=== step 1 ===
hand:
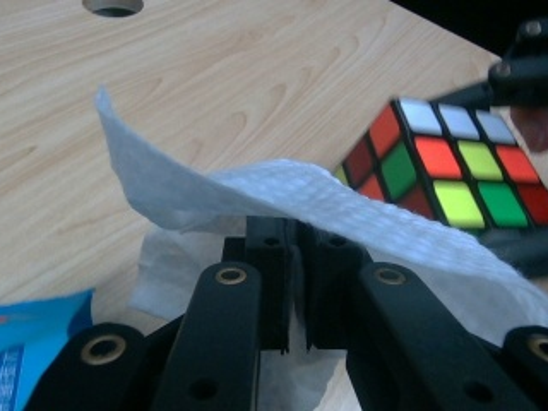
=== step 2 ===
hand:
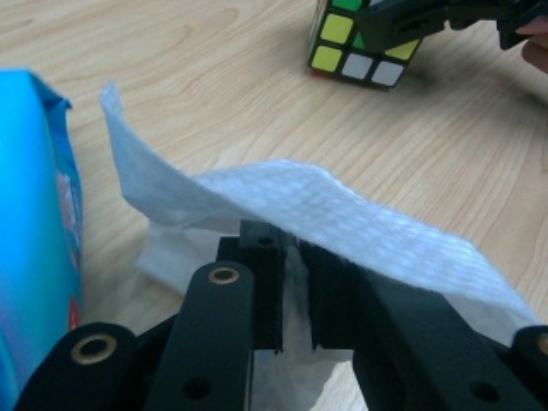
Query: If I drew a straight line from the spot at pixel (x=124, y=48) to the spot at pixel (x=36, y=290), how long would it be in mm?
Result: 174 millimeters
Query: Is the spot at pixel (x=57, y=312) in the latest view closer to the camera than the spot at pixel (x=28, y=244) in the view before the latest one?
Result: Yep
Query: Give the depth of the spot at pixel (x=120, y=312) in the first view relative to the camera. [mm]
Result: 161 millimeters
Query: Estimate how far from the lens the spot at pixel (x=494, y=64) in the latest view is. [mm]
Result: 282 millimeters
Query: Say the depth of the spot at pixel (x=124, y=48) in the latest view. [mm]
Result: 215 millimeters
